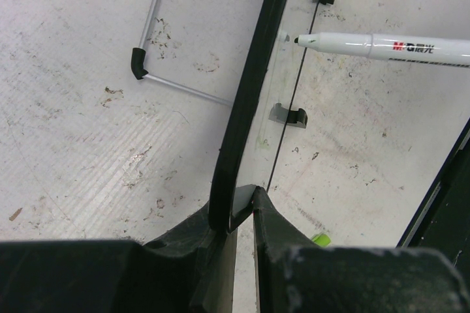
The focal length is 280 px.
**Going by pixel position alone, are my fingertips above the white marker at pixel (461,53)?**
No.

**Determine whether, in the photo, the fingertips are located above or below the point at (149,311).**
The fingertips appear above the point at (149,311) in the photo.

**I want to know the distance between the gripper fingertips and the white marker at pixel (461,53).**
The gap between the jaw tips and the white marker at pixel (461,53) is about 4.4 in.

